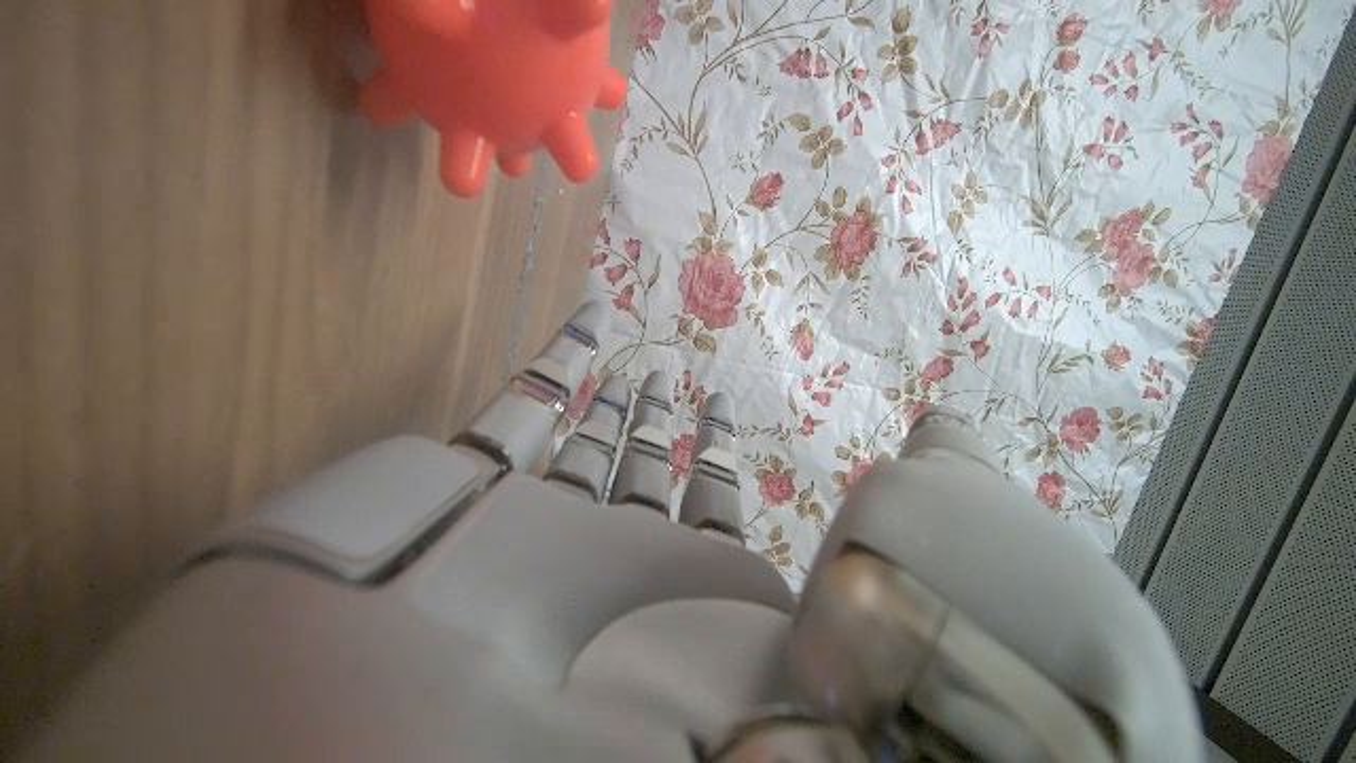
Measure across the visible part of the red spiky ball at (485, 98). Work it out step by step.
Real span: about 6.1 cm
Edge pixels: (359, 98), (623, 98)
Span in the image = 623 - 359 = 264 px
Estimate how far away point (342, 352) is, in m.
0.12
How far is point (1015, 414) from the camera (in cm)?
63.0
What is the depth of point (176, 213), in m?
0.07
